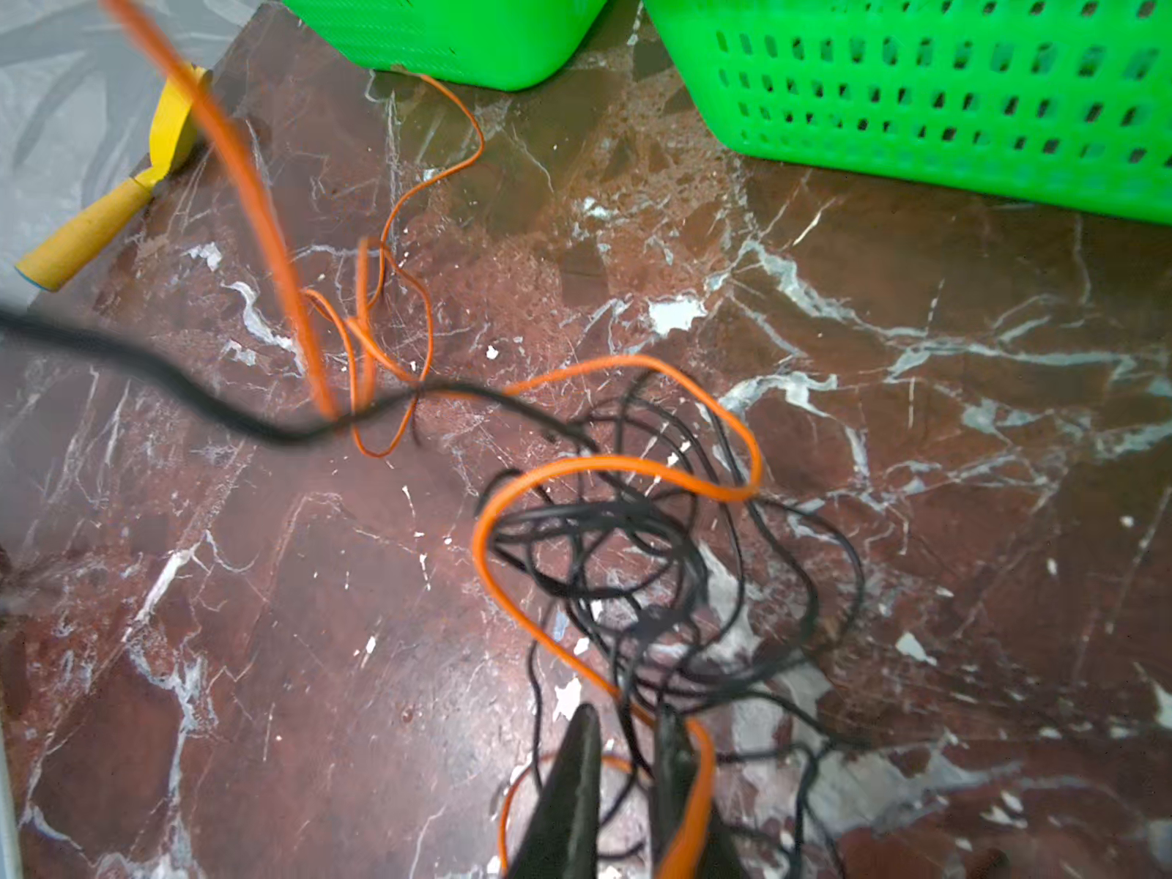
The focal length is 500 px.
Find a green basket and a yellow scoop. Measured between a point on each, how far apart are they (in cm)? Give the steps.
Green basket: pixel (1161, 111), depth ≈ 9.7 cm
Yellow scoop: pixel (47, 266), depth ≈ 36.9 cm
Difference in the image plane ≈ 53.6 cm
Depth difference = 36.9 − 9.7 = 27.2 cm
Total distance = √(difference in the image plane² + depth difference²) = √(53.6² + 27.2²) = 60.1 cm
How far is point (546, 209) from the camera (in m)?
0.222
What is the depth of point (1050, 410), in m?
0.127
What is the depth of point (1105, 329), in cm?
12.8
